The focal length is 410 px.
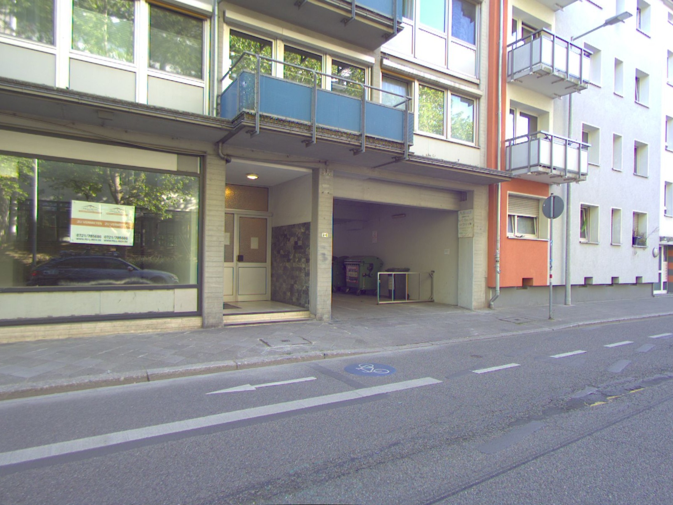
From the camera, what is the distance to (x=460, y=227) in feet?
41.4

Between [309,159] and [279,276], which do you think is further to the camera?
[279,276]

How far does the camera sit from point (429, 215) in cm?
1389

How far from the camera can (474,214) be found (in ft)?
40.8

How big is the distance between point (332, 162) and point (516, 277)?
7260mm

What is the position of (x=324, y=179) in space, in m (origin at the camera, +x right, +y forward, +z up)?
(-0.29, 9.54, 1.62)

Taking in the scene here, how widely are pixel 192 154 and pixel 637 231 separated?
59.7 ft

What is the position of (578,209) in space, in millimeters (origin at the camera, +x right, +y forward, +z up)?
(9115, 16169, 1566)

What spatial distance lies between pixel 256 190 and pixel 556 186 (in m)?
10.1

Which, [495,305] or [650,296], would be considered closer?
[495,305]

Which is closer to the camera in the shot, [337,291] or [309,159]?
[309,159]

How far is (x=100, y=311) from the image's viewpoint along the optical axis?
715cm

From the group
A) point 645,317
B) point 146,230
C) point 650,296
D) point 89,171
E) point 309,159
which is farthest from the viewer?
point 650,296

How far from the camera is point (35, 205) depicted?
52.9 feet

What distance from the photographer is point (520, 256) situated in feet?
43.7

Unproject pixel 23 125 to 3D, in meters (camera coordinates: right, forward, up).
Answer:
(-5.11, 6.52, 1.99)

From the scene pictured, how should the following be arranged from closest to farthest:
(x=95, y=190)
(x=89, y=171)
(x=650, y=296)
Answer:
(x=89, y=171) < (x=95, y=190) < (x=650, y=296)

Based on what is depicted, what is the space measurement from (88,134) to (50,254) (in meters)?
14.2

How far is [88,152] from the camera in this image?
7.03 metres

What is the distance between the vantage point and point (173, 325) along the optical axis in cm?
777

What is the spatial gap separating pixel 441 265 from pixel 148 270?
9.69 metres

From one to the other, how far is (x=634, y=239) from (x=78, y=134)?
19593 millimetres

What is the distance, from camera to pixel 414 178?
11095mm
